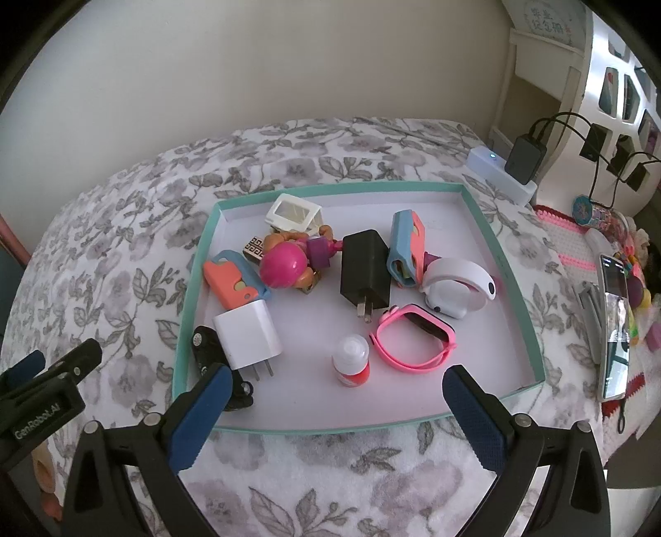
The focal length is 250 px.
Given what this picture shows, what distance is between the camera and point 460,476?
14.0cm

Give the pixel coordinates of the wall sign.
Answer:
(547, 20)

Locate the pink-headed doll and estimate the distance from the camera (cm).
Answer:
(285,264), 18.0 cm

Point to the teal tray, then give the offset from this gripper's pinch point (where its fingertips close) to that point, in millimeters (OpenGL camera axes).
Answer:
(513,289), offset (161, 38, -62)

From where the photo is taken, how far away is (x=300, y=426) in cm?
17.0

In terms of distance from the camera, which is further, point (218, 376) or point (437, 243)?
point (437, 243)

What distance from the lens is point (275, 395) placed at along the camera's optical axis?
182mm

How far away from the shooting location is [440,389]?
0.177m

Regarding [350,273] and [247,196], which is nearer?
[350,273]

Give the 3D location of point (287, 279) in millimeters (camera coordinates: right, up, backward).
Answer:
(-35, 9, -183)

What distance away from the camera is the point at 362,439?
0.538ft

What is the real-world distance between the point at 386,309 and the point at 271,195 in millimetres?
172

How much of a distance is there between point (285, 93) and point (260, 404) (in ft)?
1.776

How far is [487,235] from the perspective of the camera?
225 millimetres

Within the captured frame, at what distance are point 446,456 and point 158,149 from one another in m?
0.768

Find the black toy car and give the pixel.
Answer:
(215, 364)

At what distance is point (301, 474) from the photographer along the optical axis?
0.151 m

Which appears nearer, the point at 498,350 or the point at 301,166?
the point at 498,350

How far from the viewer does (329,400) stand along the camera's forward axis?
0.179 meters

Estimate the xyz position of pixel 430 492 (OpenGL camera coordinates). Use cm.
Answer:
(7.1, -15.1, -13.7)

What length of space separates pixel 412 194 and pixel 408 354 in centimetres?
18.0

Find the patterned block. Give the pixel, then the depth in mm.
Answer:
[254, 247], 234 mm

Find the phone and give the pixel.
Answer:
[615, 326]
